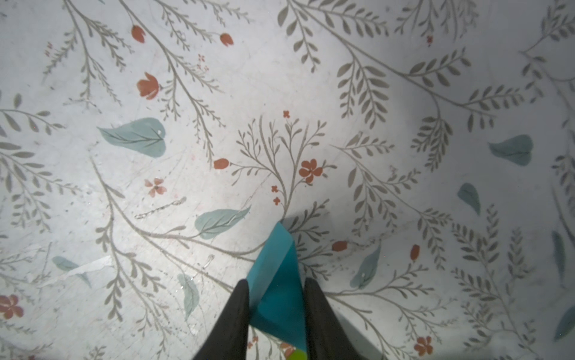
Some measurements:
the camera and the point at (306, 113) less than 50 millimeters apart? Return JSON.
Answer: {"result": false}
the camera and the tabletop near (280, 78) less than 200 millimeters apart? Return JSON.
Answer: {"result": true}
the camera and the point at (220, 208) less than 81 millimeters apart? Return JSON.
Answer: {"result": false}
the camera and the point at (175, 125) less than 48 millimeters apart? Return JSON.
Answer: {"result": false}
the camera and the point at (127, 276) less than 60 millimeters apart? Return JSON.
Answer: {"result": false}
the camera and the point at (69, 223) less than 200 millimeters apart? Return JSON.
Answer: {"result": true}
